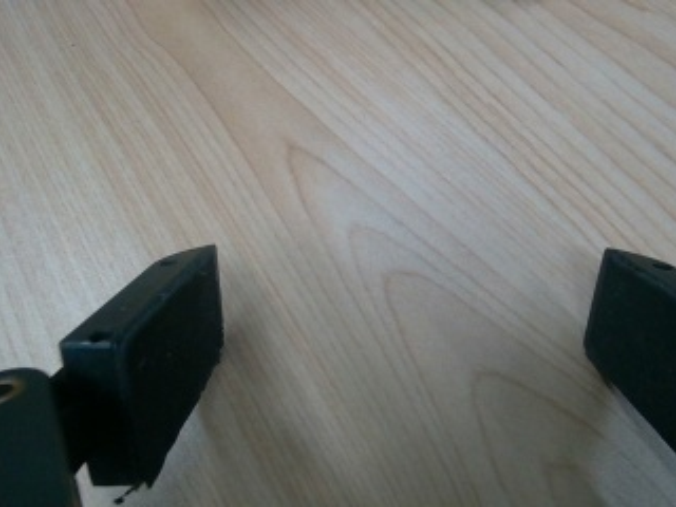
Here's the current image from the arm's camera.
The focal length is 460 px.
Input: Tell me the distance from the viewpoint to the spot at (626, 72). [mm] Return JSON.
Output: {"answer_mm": 136}
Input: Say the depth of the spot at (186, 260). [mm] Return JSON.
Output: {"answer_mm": 84}
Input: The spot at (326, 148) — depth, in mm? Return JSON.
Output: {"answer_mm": 128}
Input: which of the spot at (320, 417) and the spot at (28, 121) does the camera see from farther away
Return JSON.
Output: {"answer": "spot at (28, 121)"}
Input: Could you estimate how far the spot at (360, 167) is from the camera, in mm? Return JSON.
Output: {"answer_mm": 124}
